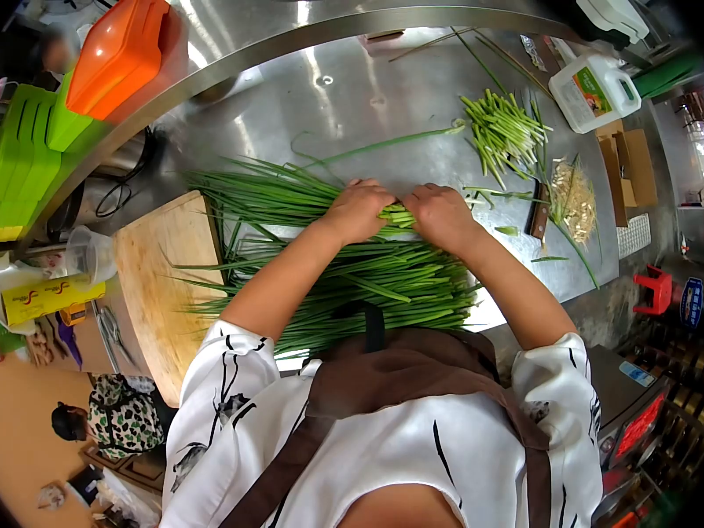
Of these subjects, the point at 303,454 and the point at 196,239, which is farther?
the point at 196,239

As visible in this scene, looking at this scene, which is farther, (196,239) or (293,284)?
(196,239)

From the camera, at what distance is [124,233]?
0.500m

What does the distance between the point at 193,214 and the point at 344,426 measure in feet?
1.593

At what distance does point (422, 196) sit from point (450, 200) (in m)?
0.042

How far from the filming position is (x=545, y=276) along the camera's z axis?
1.584ft

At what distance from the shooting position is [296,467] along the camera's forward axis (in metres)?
0.157

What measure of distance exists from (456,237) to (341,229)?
15.6cm

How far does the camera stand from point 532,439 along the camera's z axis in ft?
0.530

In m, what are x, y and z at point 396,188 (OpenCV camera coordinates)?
(0.084, -0.141, 0.491)

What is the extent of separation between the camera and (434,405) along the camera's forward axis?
21.0 cm

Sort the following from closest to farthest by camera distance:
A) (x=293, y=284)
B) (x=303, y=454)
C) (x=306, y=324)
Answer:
1. (x=303, y=454)
2. (x=293, y=284)
3. (x=306, y=324)

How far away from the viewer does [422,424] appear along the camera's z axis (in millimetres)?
196

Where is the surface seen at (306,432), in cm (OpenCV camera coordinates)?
(-3.5, 13.3, 18.3)

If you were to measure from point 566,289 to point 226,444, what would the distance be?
2.257ft

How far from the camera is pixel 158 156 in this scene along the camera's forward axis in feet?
1.723

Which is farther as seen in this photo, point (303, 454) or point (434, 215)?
point (434, 215)

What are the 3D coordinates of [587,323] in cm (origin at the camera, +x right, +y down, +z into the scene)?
(174.8, 43.2, 140.4)

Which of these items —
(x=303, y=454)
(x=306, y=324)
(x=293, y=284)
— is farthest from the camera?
(x=306, y=324)

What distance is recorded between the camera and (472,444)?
17.2 cm

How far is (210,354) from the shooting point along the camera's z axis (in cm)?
25.0

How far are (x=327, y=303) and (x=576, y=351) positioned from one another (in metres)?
0.385

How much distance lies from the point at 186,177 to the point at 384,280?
0.500 metres
